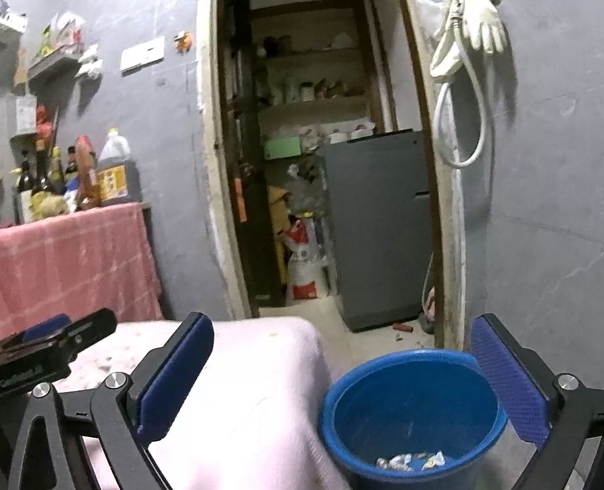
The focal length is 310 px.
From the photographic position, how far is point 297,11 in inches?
72.43

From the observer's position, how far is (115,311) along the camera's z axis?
664 millimetres

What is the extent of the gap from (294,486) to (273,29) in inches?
99.44

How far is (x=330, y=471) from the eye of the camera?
0.280 m

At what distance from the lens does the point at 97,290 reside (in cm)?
60.6

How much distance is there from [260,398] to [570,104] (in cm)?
74.3

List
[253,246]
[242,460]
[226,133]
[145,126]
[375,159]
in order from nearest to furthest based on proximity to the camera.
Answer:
[242,460] → [145,126] → [226,133] → [375,159] → [253,246]

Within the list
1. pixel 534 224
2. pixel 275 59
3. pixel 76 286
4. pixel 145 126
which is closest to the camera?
pixel 76 286

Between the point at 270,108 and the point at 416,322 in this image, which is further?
the point at 270,108

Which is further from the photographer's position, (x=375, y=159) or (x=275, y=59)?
(x=275, y=59)

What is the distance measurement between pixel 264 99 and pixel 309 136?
0.436m

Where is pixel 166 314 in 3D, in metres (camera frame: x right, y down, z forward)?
(-0.471, 0.241, 0.979)

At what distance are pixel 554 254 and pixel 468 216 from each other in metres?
0.352

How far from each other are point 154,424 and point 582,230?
2.367 ft

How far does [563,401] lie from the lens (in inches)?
1.95

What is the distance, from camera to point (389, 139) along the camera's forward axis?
3.951ft

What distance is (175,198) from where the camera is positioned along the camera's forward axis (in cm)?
90.5

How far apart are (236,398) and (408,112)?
5.570 ft

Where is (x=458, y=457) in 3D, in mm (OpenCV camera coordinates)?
(295, 437, 454)

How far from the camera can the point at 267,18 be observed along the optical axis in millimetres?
1905

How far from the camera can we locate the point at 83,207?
2.505 feet

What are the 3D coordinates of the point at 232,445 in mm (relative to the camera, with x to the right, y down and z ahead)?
(-73, 196, 252)

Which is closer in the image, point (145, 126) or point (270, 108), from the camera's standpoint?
point (145, 126)
